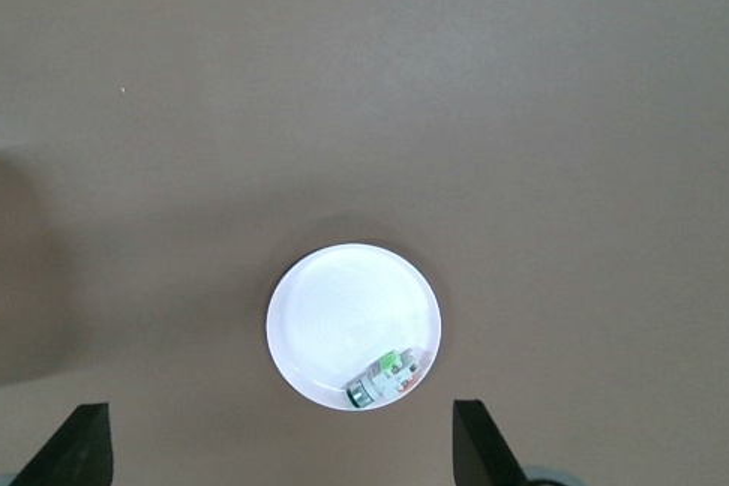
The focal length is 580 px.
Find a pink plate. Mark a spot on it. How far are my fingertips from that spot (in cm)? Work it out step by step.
Where the fingertips would meet: pixel (281, 413), depth ≈ 16.4 cm
Pink plate: pixel (324, 318), depth ≈ 62.8 cm
Ahead = object depth - fingertip depth = 62.8 - 16.4 = 46.4 cm
Right of the fingertips ≈ 1.6 cm
Down from the fingertips ≈ 6.6 cm
Distance = √(ahead² + right² + down²) = √(46.4² + 1.6² + 6.6²) = 46.9 cm
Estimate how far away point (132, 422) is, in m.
0.657
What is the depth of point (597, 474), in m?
0.647
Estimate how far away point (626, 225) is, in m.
0.606
